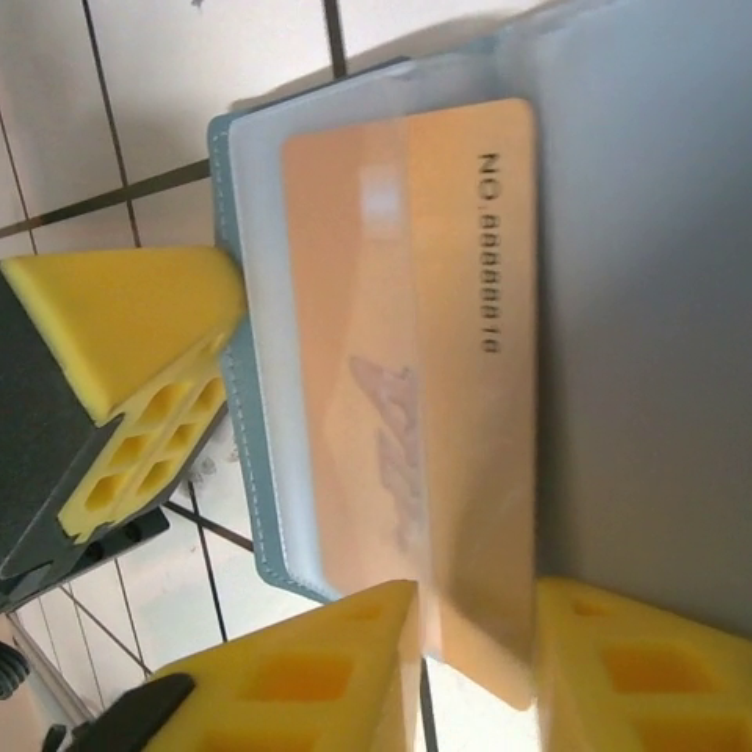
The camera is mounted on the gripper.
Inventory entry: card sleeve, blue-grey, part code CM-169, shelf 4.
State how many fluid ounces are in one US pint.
16 US fluid ounces

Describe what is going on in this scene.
A tan-orange card with a printed number sits partly inside a clear pocket of a blue-grey holder. Yellow gripper fingers with hollow openings are around it, with two at the bottom edge on either side of the card's lower end. Behind them is a white surface crossed by dark lines.

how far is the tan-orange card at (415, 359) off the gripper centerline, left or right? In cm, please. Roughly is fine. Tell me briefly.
Should be 1cm to the left.

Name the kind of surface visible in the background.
White tile-like surface with dark lines

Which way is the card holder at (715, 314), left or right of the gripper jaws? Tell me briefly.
The card holder at (715, 314)? right.

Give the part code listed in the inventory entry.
The part code listed is CM-169.

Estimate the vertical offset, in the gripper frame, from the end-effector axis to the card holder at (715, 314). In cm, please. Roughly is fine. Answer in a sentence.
You need 5cm up.

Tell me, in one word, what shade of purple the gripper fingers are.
Yellow

